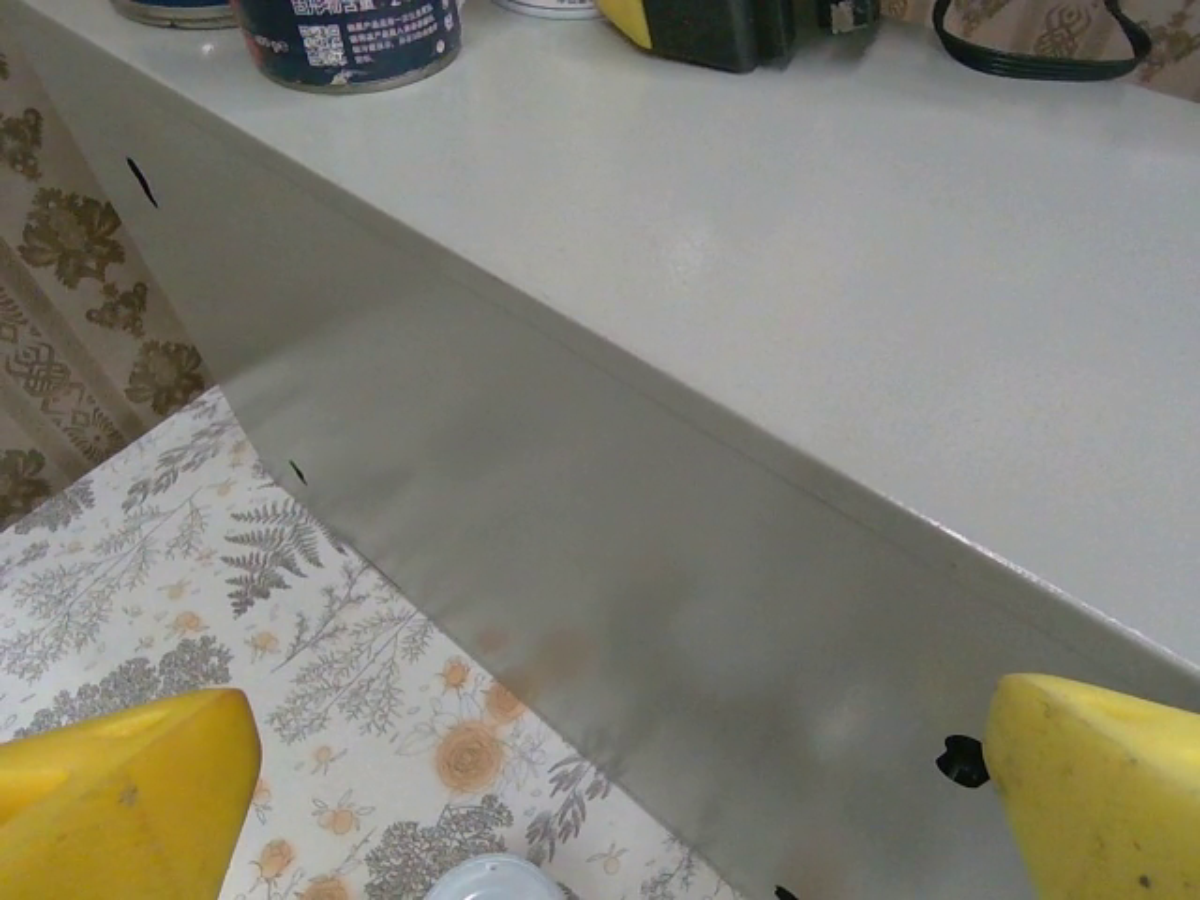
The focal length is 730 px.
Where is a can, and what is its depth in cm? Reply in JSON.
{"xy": [310, 45], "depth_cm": 22.5}
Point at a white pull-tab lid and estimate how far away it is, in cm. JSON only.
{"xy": [494, 870], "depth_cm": 35.1}
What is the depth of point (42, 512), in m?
0.55
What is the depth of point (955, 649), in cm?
14.9
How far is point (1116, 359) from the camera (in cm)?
16.0
